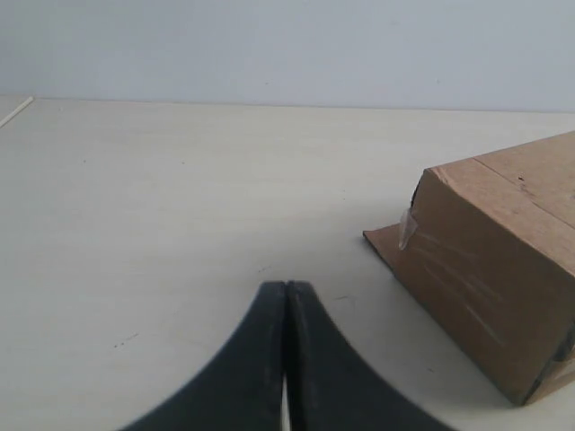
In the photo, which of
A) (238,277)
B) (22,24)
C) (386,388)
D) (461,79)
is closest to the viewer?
(386,388)

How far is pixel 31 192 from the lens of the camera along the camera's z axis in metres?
0.445

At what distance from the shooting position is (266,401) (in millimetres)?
65

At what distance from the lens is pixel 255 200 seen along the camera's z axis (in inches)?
17.64

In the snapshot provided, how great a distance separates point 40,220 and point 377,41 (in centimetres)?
45.6

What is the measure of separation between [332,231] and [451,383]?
164mm

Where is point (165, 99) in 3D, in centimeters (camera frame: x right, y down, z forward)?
(-17.3, -13.9, 63.8)

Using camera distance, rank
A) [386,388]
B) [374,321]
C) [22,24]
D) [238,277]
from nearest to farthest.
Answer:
1. [386,388]
2. [374,321]
3. [238,277]
4. [22,24]

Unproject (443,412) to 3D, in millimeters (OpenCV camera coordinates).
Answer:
(97, 134, 275)

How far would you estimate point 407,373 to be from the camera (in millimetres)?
295

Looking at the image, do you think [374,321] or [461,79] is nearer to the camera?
[374,321]

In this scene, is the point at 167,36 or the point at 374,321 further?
the point at 167,36

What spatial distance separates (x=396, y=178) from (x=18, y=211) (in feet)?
1.261

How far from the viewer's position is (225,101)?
0.644 meters

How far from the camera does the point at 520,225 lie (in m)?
0.267

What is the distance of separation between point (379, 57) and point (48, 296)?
49.1 cm

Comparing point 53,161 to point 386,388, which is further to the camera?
point 53,161

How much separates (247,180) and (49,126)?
11.07 inches

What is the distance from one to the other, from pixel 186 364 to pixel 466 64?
545mm

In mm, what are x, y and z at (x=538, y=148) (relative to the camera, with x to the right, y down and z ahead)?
(197, -37, 348)

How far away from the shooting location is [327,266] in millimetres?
374

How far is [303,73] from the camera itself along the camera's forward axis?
24.46 inches

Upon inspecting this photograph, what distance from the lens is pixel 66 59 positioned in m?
0.597
